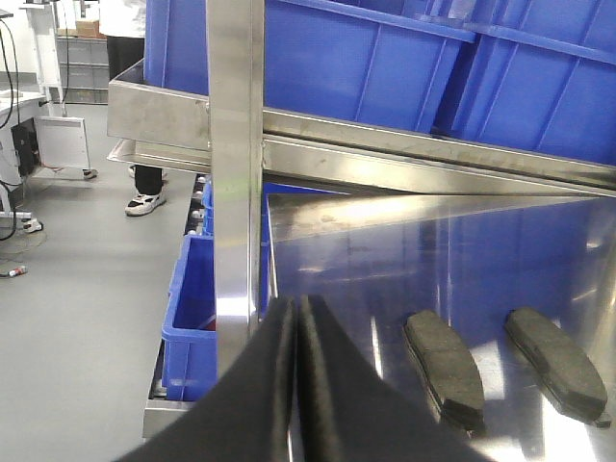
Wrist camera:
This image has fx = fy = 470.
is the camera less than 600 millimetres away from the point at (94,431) Nope
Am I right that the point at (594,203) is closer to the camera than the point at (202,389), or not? Yep
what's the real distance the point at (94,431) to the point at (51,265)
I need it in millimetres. Approximately 1036 millimetres
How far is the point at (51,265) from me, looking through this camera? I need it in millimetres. Approximately 2040 millimetres
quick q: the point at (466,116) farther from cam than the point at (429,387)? Yep
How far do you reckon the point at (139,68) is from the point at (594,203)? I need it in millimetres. Approximately 686 millimetres
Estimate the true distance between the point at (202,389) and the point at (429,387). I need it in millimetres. Approximately 633 millimetres
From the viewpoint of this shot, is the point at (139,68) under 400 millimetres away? Nope
